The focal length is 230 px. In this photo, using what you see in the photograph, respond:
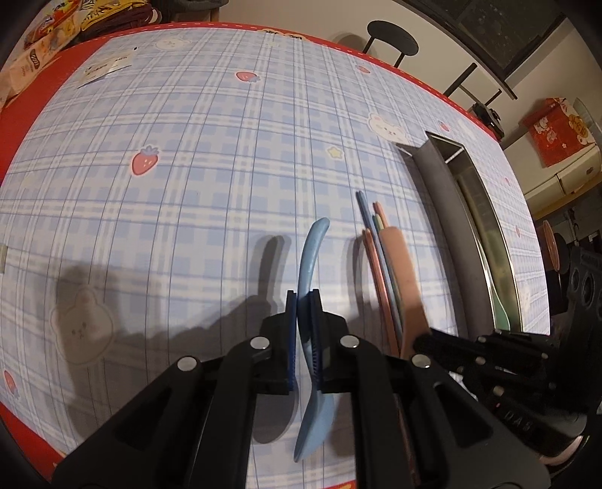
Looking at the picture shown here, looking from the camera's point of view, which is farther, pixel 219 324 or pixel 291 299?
pixel 219 324

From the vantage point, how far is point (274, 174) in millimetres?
183

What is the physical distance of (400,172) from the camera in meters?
0.24

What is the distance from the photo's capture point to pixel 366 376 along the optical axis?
61 mm

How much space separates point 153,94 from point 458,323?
410 mm

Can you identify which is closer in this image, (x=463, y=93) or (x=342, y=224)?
(x=342, y=224)

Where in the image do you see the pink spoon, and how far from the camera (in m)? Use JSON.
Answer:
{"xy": [403, 271], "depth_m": 0.147}

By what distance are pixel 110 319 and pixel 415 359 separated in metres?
0.17

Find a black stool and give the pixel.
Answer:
(391, 41)

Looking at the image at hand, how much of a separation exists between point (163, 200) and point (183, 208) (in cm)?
1.9

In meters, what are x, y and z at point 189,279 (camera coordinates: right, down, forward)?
(-0.073, 0.025, 0.137)

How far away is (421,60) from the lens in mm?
868

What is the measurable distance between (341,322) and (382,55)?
134.6 cm

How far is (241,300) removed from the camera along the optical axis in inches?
5.65

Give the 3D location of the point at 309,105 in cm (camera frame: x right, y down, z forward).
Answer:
(0.9, -15.3, 22.9)

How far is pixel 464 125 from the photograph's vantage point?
0.40 meters

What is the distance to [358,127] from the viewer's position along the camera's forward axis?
24.1cm

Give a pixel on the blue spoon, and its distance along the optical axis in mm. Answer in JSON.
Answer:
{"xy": [310, 260], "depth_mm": 125}

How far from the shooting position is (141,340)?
11.3 cm

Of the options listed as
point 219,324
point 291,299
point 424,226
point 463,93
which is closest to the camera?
point 291,299
